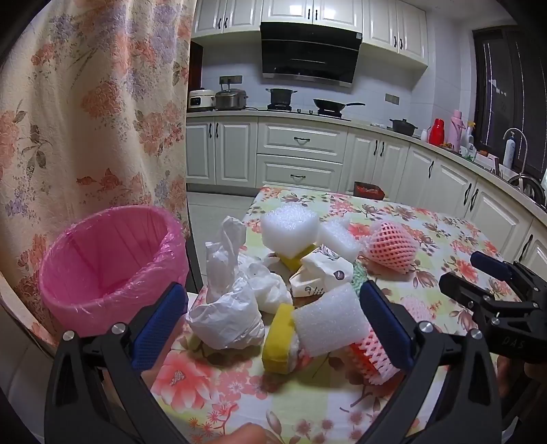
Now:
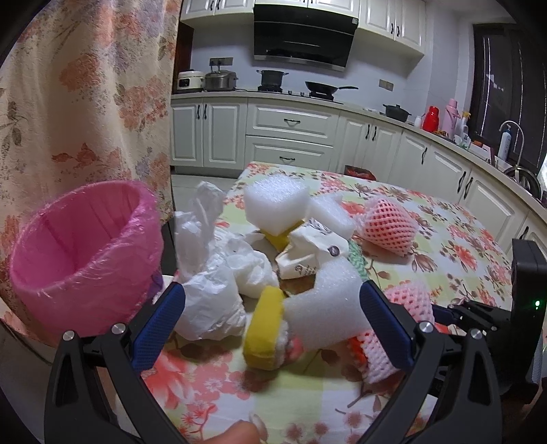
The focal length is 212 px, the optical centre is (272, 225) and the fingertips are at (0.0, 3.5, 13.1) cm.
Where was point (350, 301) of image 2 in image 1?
[353, 311]
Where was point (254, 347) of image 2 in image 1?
[271, 353]
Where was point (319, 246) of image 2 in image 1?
[326, 271]
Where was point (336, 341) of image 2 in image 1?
[339, 346]
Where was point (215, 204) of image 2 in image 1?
[239, 236]
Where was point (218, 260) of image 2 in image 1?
[242, 283]
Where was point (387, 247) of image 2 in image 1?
[390, 266]
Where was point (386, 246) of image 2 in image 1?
[388, 265]
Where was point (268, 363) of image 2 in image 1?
[282, 367]
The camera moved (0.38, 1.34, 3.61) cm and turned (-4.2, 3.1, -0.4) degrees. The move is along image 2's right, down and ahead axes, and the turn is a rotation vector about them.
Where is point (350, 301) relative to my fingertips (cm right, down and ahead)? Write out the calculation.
In image 1: (353, 311)
Lens distortion: too large to triangulate
Estimated depth ≈ 14.1 cm
Right of the camera ≈ 5.8 cm
Down from the camera ≈ 5.6 cm
From the fingertips = (right, down, depth) - fingertips = (5.8, 5.6, 14.1) - (0.0, 3.5, 13.1) = (5.8, 2.1, 1.0) cm
Is that point where the fingertips would close? no
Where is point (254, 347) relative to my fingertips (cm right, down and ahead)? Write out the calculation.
In image 1: (271, 353)
Lens distortion: too large to triangulate
Estimated depth ≈ 13.2 cm
Right of the camera ≈ -1.3 cm
Down from the camera ≈ 8.7 cm
From the fingertips = (right, down, depth) - fingertips = (-1.3, 8.7, 13.2) - (0.0, 3.5, 13.1) = (-1.3, 5.2, 0.1) cm
Is that point where the fingertips would close? no
